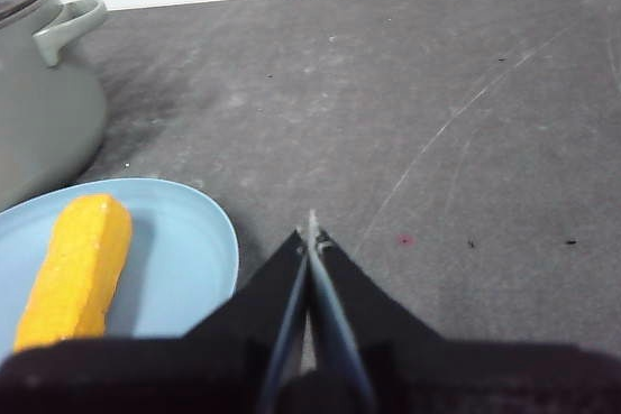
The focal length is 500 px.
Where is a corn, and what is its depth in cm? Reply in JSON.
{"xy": [74, 285], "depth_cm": 24.9}
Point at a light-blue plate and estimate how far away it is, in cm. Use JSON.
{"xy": [180, 273], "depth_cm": 29.3}
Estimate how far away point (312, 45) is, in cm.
57.1
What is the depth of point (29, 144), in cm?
33.6
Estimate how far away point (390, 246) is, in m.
0.294
